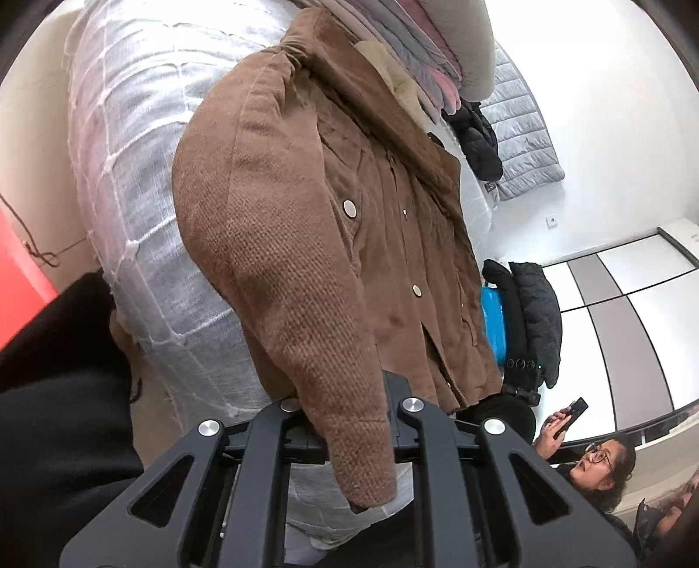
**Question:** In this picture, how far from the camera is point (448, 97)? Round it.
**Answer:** approximately 76 cm

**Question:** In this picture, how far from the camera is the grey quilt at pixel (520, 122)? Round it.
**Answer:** approximately 148 cm

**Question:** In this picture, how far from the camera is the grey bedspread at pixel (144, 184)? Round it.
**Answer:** approximately 13 cm

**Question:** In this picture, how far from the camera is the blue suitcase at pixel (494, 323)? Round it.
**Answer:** approximately 78 cm

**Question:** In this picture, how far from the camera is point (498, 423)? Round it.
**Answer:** approximately 7 cm

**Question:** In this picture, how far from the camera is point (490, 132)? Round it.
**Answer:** approximately 134 cm

